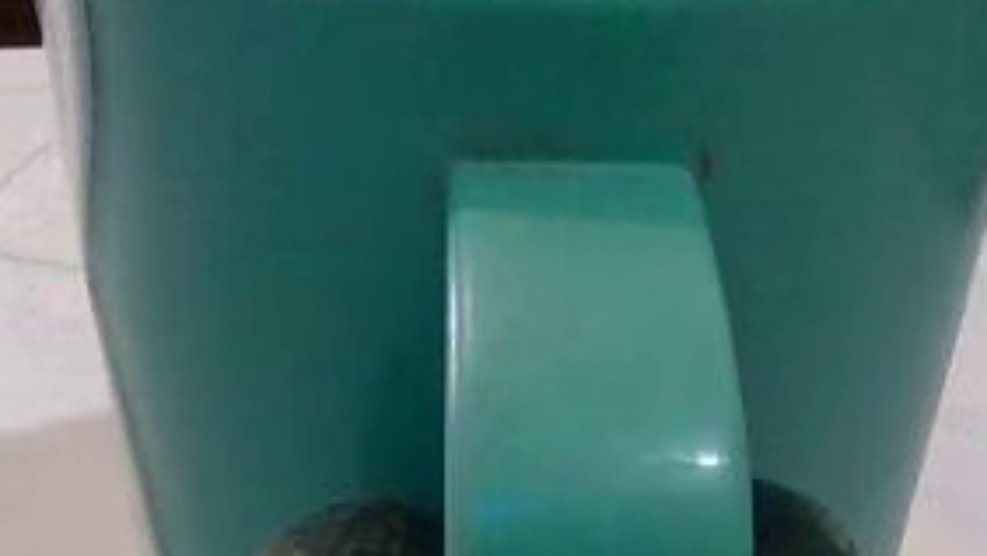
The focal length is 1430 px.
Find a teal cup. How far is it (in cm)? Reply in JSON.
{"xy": [544, 106], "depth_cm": 8.4}
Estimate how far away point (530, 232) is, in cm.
8.1
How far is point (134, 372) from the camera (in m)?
0.119
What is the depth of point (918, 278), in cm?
11.1
